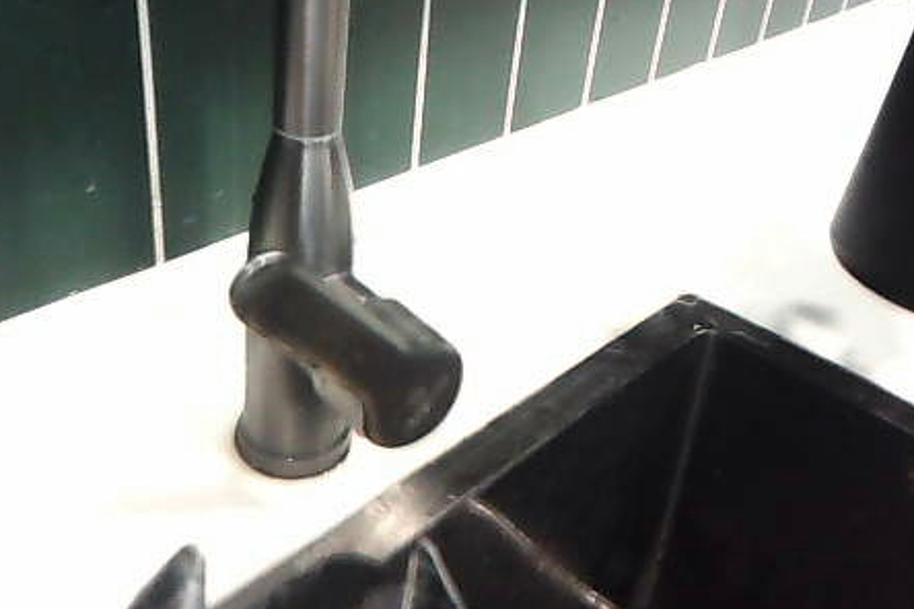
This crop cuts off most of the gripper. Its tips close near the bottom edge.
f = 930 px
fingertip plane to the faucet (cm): 15.6
